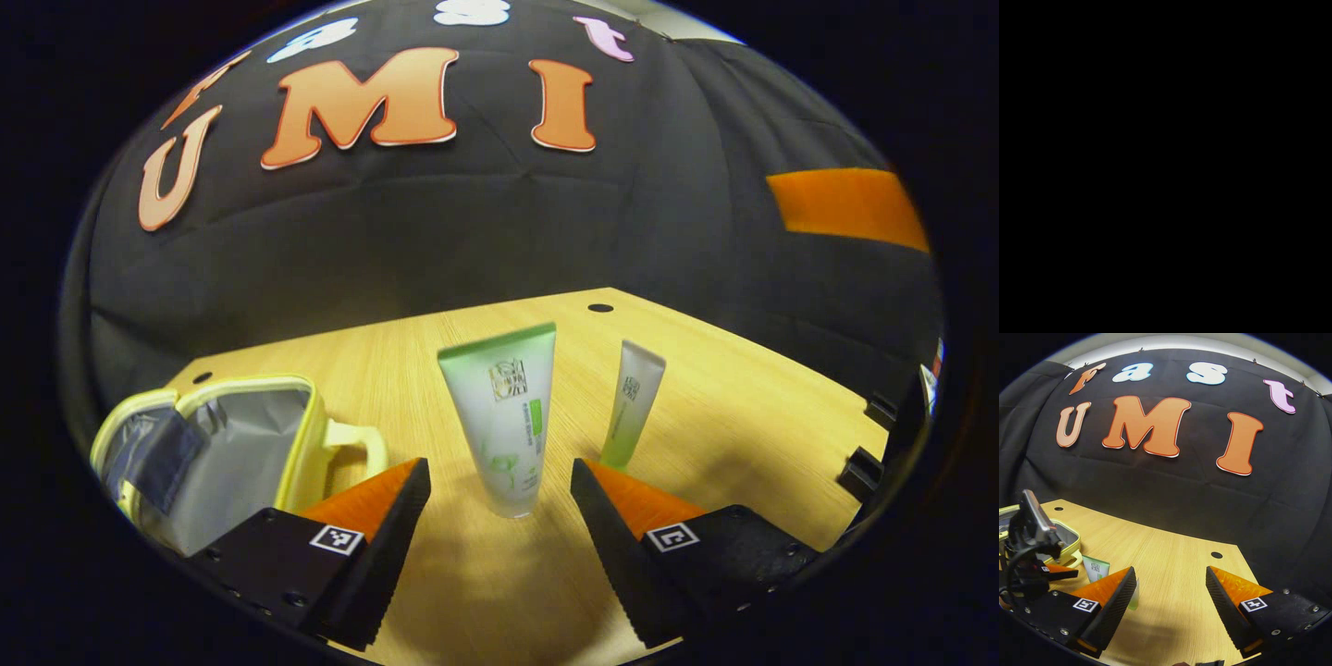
Query: So how far away from us is the case at (1066, 538) in this picture?
A: 16.4 inches
B: 5.2 inches
C: 29.0 inches
D: 9.3 inches
Result: A: 16.4 inches
Query: The spot at pixel (1202, 465): less than 30 inches from camera?
A: No
B: Yes
Result: B: Yes
Query: What's the camera depth reading for the spot at pixel (1059, 436)?
A: 6.1 inches
B: 24.2 inches
C: 48.2 inches
D: 12.2 inches
Result: B: 24.2 inches
